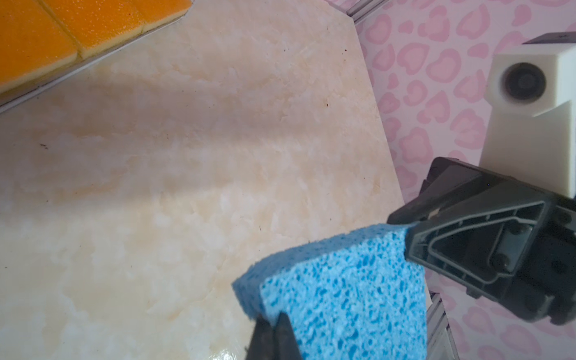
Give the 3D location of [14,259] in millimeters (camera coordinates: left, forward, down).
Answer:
(200, 191, 54)

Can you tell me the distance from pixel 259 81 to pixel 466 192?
325 millimetres

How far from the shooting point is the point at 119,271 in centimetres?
23.8

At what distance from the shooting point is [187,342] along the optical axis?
0.27m

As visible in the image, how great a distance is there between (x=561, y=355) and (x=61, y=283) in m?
0.88

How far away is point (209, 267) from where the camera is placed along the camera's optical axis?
0.30 meters

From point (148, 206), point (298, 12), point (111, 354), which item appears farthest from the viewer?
point (298, 12)

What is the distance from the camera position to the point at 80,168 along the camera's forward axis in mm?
231

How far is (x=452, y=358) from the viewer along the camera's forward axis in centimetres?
68.8

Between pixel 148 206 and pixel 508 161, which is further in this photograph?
pixel 148 206

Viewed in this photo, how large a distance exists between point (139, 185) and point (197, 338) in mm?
153

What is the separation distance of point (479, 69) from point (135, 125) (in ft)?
2.31

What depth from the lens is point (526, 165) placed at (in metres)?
0.18

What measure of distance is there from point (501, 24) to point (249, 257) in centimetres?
68.3

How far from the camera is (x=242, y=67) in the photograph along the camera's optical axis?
40.1 cm

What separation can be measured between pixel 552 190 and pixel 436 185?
0.06 m

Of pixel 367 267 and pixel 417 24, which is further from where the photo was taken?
pixel 417 24

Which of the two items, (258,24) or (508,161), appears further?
(258,24)

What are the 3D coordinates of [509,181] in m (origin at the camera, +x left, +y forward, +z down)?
(-0.130, 0.171, 0.001)

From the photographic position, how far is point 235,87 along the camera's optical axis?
15.05 inches

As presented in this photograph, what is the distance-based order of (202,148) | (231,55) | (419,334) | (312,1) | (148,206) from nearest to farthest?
(419,334)
(148,206)
(202,148)
(231,55)
(312,1)

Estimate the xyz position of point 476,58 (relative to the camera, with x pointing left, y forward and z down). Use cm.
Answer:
(-41.6, 63.0, -25.4)

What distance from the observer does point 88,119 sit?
0.24 meters
